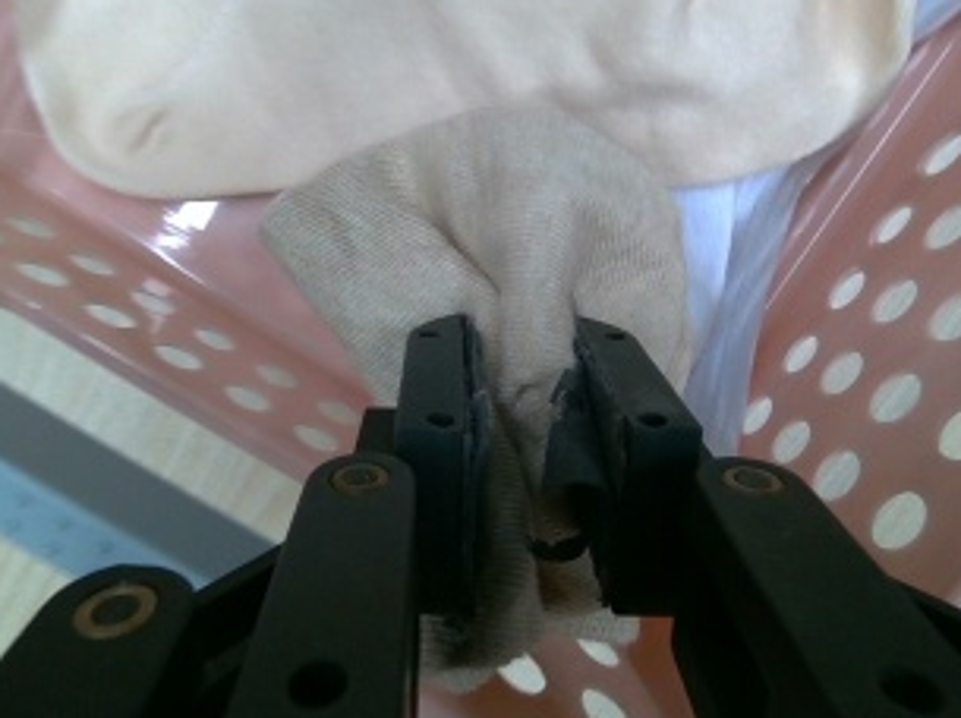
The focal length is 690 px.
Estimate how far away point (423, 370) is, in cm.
8.9
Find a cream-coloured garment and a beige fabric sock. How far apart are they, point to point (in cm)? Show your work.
Cream-coloured garment: at (222, 74), depth ≈ 14.9 cm
Beige fabric sock: at (496, 222), depth ≈ 10.9 cm
Gap across the image ≈ 7.0 cm
Depth gap = 14.9 - 10.9 = 4.0 cm
Distance = √(gap across the image² + depth gap²) = √(7.0² + 4.0²) = 8.1 cm
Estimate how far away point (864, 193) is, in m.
0.143
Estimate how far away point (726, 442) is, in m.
0.141
